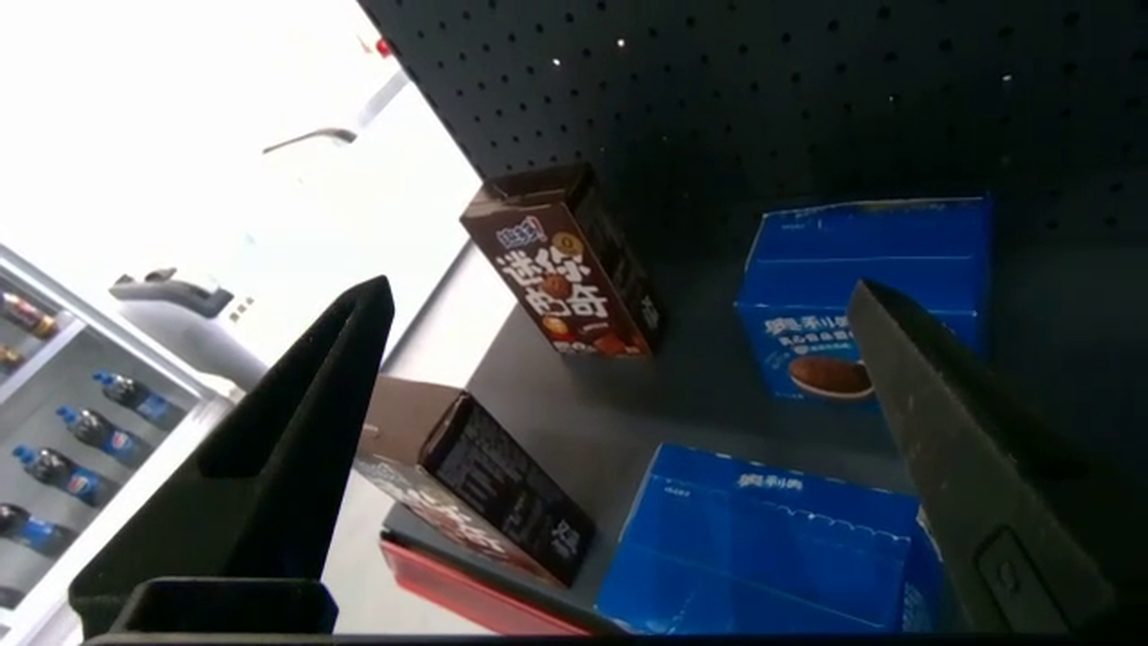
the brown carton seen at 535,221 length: 15.2 cm.
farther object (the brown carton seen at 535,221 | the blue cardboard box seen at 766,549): The brown carton.
